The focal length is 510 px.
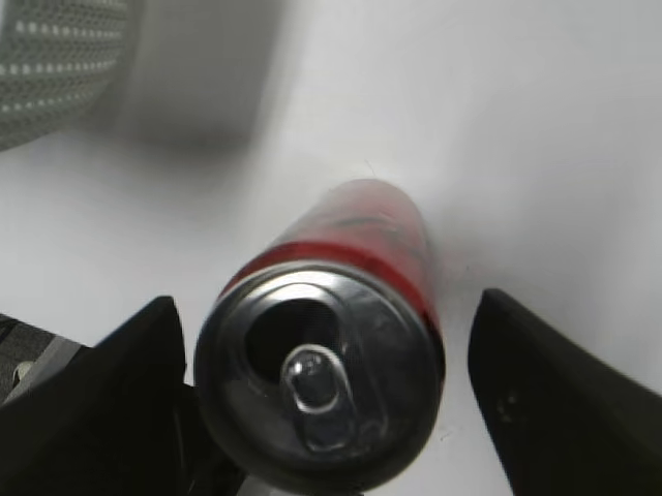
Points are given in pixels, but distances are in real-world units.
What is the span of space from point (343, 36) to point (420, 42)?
0.038m

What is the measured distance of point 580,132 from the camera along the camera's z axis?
24.4cm

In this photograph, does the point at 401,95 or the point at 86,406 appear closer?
the point at 86,406

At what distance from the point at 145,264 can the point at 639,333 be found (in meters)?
0.263

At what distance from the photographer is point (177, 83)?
0.888 ft

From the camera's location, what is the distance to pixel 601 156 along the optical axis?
0.803 ft

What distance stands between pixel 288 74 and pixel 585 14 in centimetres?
14.4

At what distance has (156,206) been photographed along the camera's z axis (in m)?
0.283

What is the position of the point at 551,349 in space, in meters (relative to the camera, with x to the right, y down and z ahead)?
(0.039, 0.022, 0.092)

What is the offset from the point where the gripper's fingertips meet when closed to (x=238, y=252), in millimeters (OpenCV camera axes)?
(-51, -13, 159)

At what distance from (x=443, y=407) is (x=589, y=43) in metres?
0.196

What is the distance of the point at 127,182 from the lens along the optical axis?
11.15 inches

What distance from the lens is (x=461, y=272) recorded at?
263mm

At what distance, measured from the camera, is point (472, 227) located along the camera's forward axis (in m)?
0.259

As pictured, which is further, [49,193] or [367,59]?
[49,193]

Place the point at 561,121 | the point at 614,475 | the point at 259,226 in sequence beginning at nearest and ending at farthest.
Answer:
the point at 614,475 → the point at 561,121 → the point at 259,226

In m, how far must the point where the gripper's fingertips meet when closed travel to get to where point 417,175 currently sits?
0.154

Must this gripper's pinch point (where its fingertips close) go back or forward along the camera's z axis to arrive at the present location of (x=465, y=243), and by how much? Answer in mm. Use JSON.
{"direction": "forward", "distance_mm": 139}

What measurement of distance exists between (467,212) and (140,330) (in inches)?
7.60

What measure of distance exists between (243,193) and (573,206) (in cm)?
16.8

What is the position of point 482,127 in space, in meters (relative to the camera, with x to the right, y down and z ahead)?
(0.073, -0.050, 0.251)

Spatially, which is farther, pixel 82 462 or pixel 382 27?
pixel 382 27

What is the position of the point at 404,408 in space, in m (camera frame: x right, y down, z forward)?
(0.015, 0.037, 0.105)

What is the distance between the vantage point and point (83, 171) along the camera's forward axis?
0.939 feet

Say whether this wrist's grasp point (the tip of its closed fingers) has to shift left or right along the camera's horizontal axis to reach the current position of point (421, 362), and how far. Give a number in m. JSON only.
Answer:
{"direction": "right", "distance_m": 0.019}

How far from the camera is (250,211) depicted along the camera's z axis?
275 mm

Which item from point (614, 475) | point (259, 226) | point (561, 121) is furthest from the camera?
point (259, 226)
